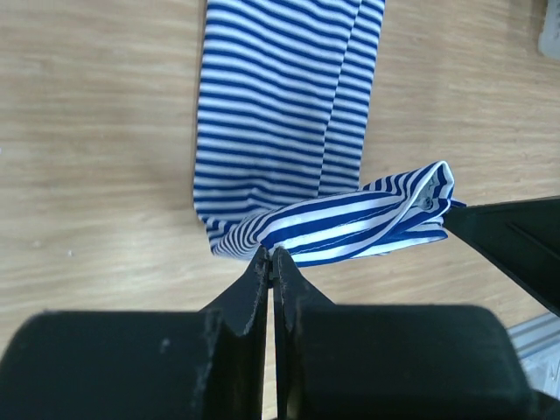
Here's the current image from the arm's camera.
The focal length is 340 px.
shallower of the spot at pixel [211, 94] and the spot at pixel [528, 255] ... the spot at pixel [528, 255]
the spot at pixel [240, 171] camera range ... 10.6 inches
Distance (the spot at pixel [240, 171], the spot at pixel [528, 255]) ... 7.7 inches
